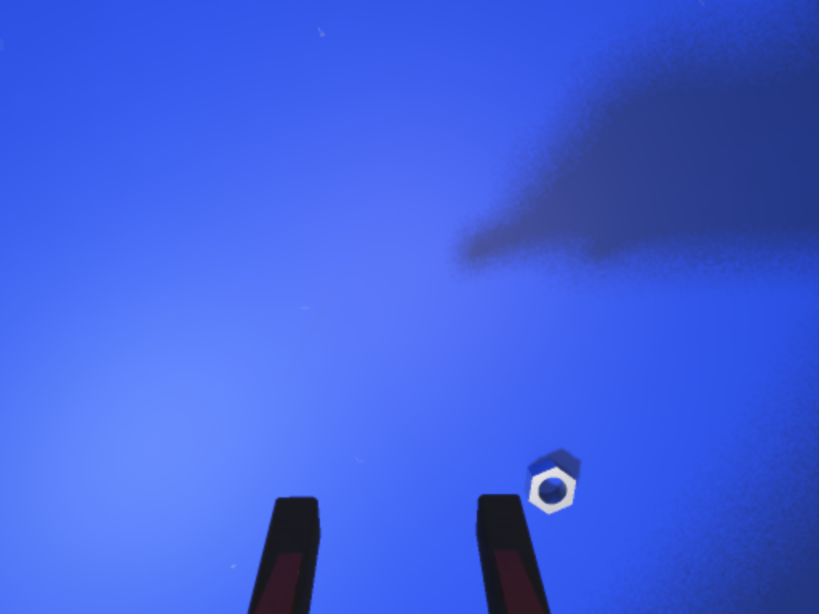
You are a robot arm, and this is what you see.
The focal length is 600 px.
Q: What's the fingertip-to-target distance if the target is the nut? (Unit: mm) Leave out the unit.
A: 119
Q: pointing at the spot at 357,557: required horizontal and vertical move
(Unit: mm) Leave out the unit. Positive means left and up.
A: (16, -93)
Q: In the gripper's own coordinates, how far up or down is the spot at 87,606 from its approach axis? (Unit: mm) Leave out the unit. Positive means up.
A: -110
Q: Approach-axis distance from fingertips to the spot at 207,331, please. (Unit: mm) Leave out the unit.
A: 97
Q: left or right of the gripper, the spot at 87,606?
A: left
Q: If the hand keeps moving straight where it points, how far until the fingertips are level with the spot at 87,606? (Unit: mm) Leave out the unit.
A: 68
